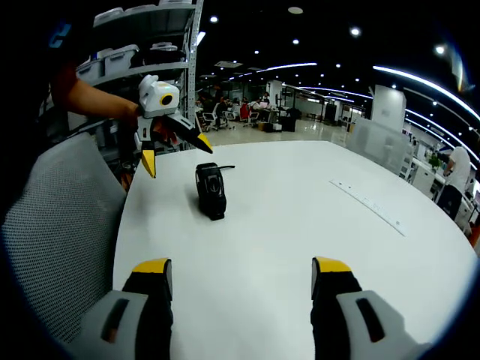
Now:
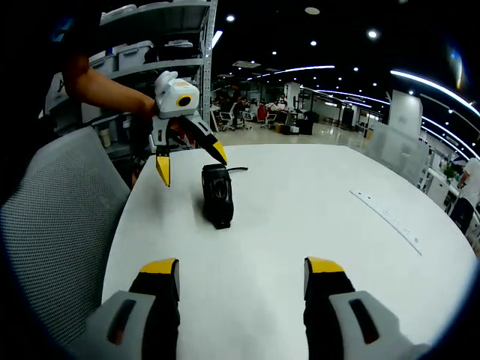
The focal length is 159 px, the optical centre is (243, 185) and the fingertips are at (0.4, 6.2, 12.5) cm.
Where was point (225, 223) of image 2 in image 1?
[220, 214]
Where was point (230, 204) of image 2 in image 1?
[223, 197]
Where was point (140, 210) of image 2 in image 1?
[138, 211]
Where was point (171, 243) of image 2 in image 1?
[169, 240]
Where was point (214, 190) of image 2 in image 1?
[208, 186]
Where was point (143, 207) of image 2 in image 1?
[140, 208]
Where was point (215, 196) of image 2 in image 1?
[210, 191]
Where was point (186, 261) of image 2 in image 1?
[182, 259]
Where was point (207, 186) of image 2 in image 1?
[201, 182]
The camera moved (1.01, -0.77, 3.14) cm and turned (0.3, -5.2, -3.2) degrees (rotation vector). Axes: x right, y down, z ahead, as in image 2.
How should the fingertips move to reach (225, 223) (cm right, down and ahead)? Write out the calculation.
Same point in image 1: (220, 214)
Lens distortion: small
With the camera's turn undone = (220, 214) rotated by (-0.3, 5.2, 3.2) degrees = (233, 214)
Shift in y = 214 − 223 = -9 px, too small to triangulate
Depth by eye ≈ 25.7 cm
Right of the camera = (x − centre x) × depth / focal length = (225 − 243) × 25.7 / 159 = -2.9 cm
Down from the camera = (y − centre y) × depth / focal length = (223 − 185) × 25.7 / 159 = 6.1 cm
Offset = (right, down, depth) − fingertips = (-2.9, 6.1, 25.7) − (0.4, 6.2, 12.5) = (-3.3, -0.1, 13.2) cm
Would the fingertips close on that exact spot? no
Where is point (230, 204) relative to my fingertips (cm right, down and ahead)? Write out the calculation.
Same point in image 1: (223, 197)
Lens distortion: small
With the camera's turn undone = (223, 197) rotated by (-0.3, 5.2, 3.2) degrees = (237, 197)
Shift in x = 237 − 230 = 7 px, too small to triangulate
Depth by eye ≈ 25.6 cm
Right of the camera = (x − centre x) × depth / focal length = (230 − 243) × 25.6 / 159 = -2.1 cm
Down from the camera = (y − centre y) × depth / focal length = (204 − 185) × 25.6 / 159 = 3.1 cm
Offset = (right, down, depth) − fingertips = (-2.1, 3.1, 25.6) − (0.4, 6.2, 12.5) = (-2.5, -3.1, 13.1) cm
Would the fingertips close on that exact spot? no
